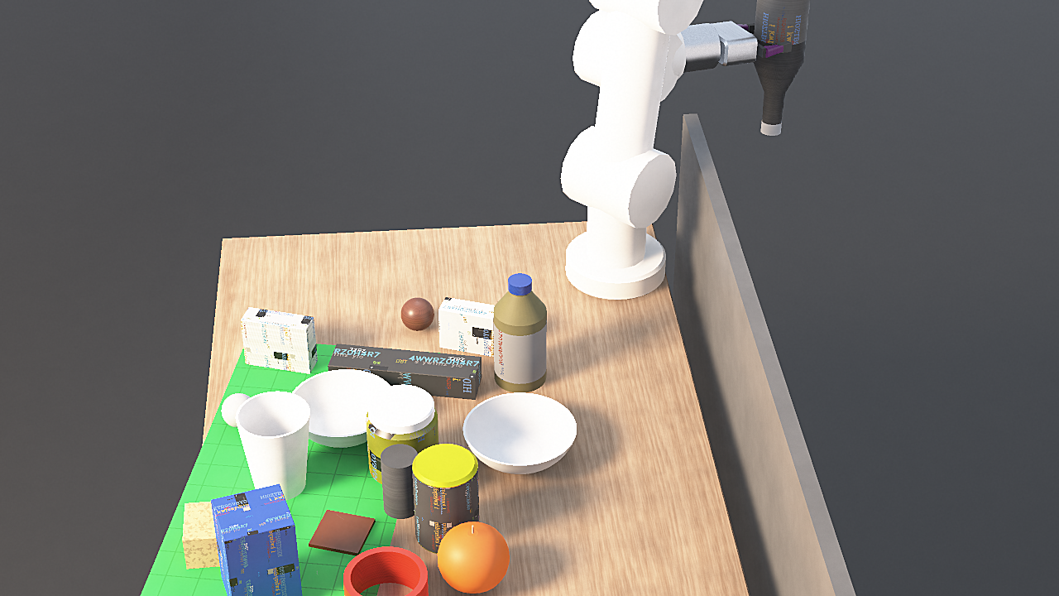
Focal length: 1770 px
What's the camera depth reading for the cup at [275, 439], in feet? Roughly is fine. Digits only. 7
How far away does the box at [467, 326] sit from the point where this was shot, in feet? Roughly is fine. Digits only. 8
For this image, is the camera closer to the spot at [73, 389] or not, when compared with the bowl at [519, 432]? no
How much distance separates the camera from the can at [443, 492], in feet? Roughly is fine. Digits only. 6
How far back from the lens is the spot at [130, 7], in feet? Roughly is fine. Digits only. 16
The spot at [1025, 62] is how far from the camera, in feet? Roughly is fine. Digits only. 15
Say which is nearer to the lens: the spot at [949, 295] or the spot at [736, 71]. spot at [949, 295]
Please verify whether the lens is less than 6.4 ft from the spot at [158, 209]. no
